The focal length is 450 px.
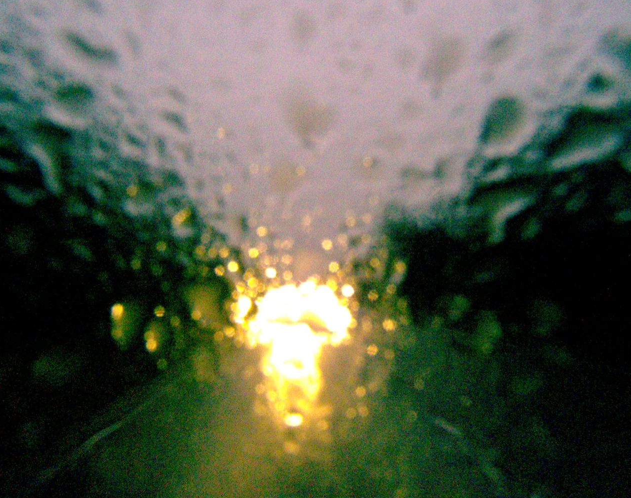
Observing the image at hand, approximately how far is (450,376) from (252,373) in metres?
3.93

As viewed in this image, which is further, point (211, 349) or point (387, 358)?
point (211, 349)

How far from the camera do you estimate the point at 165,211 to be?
199ft

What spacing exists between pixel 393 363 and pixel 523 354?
3.25m

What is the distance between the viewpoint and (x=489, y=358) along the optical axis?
1032cm

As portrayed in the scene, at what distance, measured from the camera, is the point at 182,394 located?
7518 millimetres

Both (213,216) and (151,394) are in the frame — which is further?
(213,216)

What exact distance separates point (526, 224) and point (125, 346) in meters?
21.9

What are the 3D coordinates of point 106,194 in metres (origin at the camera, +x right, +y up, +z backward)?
(-19.71, 4.95, -42.78)

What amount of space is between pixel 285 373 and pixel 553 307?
1268 centimetres

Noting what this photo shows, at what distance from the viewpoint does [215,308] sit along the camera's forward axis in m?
43.0

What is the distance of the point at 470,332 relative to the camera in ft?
54.3

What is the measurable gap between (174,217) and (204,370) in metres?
55.6

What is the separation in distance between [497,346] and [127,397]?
9.69 m

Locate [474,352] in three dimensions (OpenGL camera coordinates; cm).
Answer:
(404, -267, -1158)

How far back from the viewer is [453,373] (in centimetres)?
867

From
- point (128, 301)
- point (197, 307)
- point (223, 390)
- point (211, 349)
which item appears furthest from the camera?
point (197, 307)

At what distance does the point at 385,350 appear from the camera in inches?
492

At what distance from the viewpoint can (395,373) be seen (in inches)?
349

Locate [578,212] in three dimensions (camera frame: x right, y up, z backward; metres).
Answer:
(9.71, 1.28, -17.47)

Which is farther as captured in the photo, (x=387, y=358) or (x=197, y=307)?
(x=197, y=307)

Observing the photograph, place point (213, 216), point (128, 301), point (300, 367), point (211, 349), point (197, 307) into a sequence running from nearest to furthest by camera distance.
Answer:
point (300, 367) → point (211, 349) → point (128, 301) → point (197, 307) → point (213, 216)

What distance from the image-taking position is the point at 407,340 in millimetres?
14607
